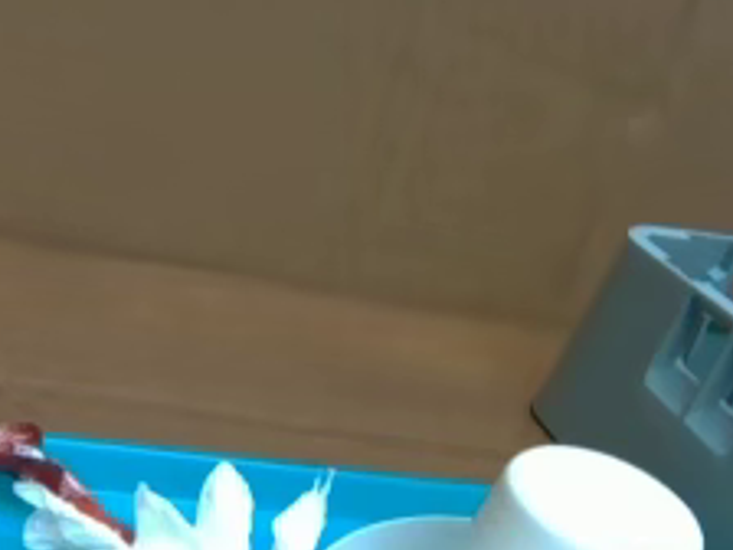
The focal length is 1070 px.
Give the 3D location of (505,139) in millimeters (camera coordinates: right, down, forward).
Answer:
(73, -74, 642)

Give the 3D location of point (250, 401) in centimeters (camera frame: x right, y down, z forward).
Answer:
(-5.5, 5.9, 49.9)

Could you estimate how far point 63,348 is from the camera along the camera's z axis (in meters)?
0.490

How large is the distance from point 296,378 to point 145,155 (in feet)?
0.511

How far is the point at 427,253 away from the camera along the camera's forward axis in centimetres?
66.0

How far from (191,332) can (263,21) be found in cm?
16.8

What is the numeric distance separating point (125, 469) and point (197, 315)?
176mm

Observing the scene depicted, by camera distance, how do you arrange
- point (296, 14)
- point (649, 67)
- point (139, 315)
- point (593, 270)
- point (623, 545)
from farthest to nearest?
1. point (593, 270)
2. point (649, 67)
3. point (296, 14)
4. point (139, 315)
5. point (623, 545)

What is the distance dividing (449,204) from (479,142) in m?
0.038

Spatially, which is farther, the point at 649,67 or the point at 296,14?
the point at 649,67

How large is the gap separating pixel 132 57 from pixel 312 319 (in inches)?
6.82

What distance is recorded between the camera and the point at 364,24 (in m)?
0.593

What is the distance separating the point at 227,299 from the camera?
23.52 inches

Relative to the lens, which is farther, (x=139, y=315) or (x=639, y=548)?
(x=139, y=315)

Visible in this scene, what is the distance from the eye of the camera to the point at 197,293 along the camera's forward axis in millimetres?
590

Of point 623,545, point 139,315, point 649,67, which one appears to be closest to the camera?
point 623,545

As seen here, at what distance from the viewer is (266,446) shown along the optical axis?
1.528ft

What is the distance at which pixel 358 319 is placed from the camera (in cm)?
62.6

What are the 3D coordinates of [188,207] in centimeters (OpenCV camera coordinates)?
(-10.2, -3.9, 60.8)

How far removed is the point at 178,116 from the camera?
0.585 meters

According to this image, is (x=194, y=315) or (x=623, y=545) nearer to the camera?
(x=623, y=545)

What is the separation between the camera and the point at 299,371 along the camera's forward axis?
54.3cm

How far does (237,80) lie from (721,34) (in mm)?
264
